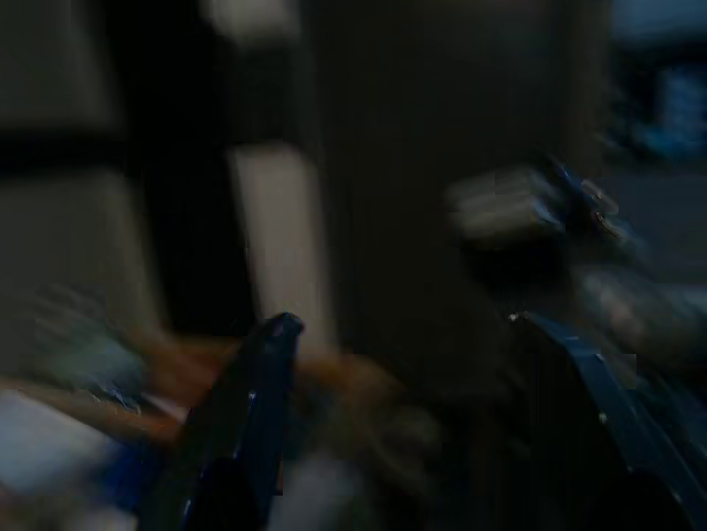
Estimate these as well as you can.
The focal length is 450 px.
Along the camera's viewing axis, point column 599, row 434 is 73mm out.
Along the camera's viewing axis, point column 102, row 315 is 424mm out.
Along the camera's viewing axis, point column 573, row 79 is 848mm out.
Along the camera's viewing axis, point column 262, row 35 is 876mm out.
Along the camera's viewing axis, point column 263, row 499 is 77mm out.
